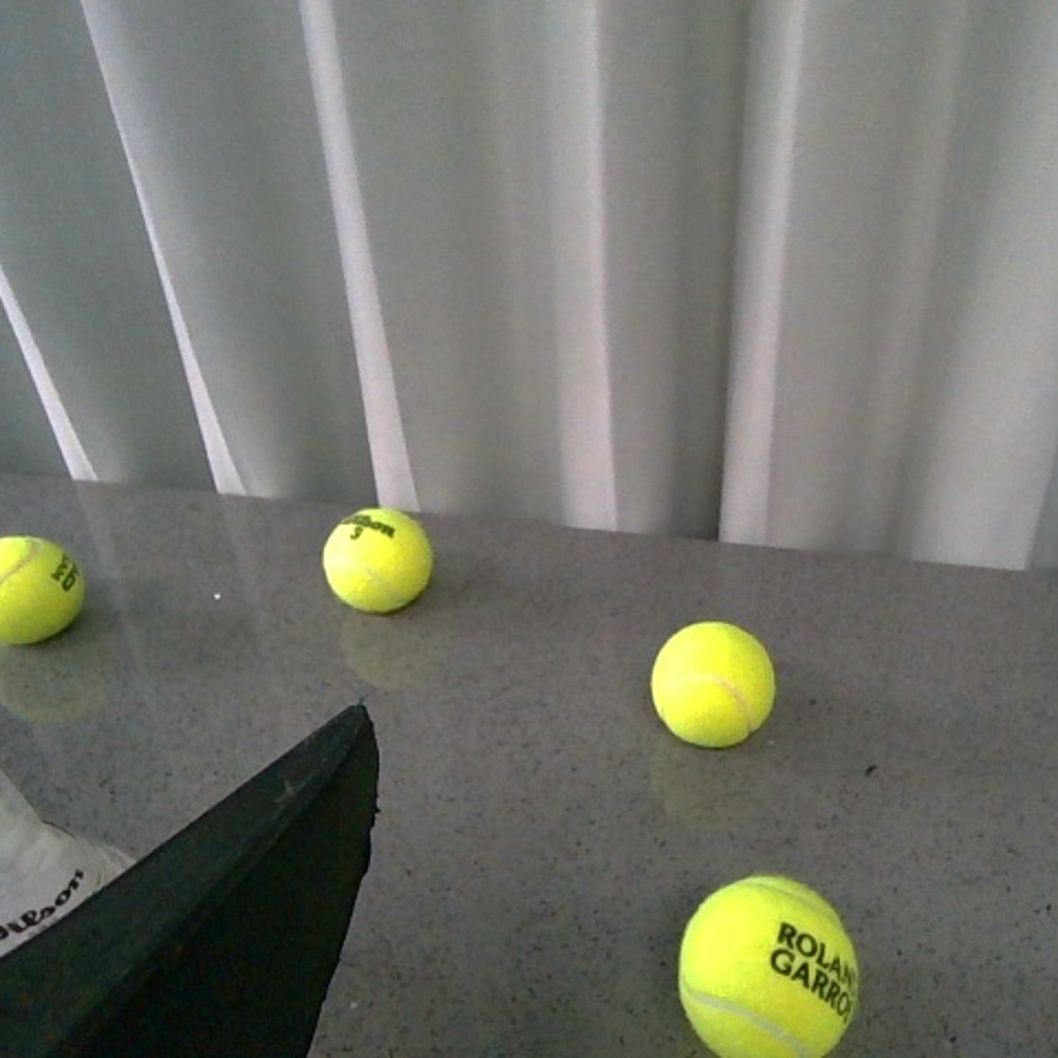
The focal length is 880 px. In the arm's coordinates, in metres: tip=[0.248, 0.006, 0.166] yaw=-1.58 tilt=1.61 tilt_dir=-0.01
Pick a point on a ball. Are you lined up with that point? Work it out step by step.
Ball: at (768, 981)
Spot straight below the gripper: below the image
Gap right in the image ≈ 0.026 m
Gap up in the image ≈ 0.115 m
Image right, in the arm's axes = (cos(yaw), sin(yaw)) = (cos(-1.58), sin(-1.58)) = (-0.009, -1.000)
Image up, in the arm's axes = (-sin(yaw), cos(yaw)) = (1.000, -0.009)
Move = gap right × image right + gap up × image up = 0.026 × (-0.009, -1.000) + 0.115 × (1.000, -0.009) = (0.115, -0.027) m
Target = tip + move = (0.248, 0.006) + (0.115, -0.027) = (0.363, -0.021) m
Length of the move = √(0.115² + (-0.027)²) = 0.118 m
Lined up (within 0.02 m)? 0.118 ≥ 0.02, so no
